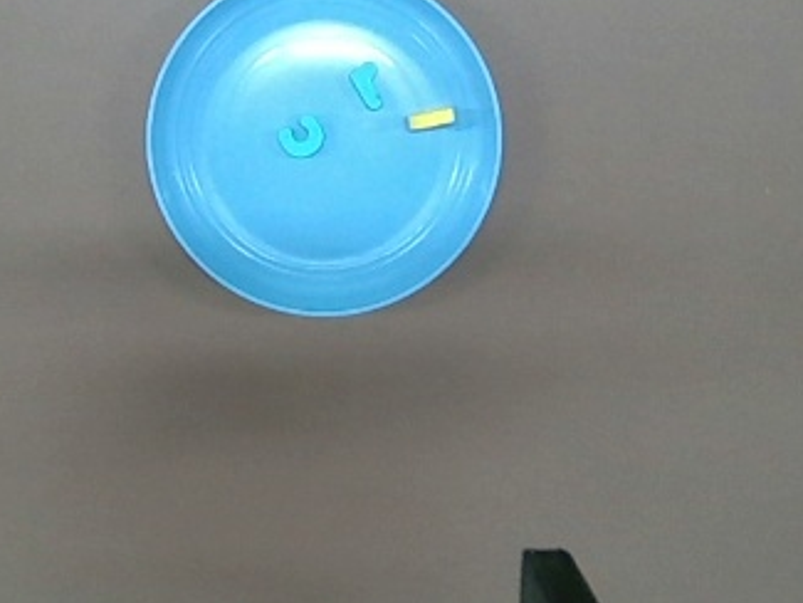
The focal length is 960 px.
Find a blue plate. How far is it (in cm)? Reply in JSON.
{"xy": [297, 184], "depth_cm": 55.8}
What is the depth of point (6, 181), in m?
0.564
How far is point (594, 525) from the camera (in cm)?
59.8
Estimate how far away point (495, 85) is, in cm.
55.3
